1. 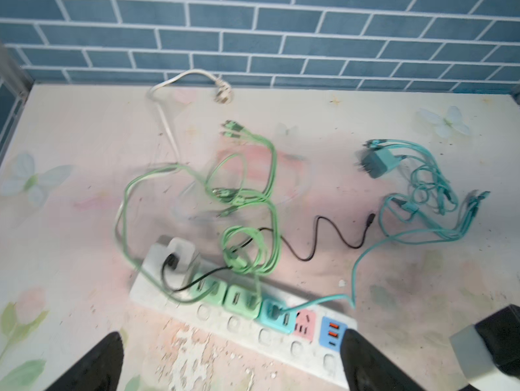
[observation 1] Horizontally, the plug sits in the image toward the right.
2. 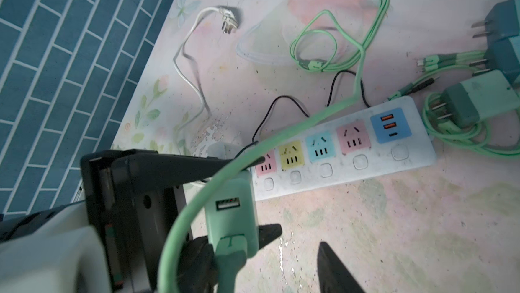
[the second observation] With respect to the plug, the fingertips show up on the left side of the frame.
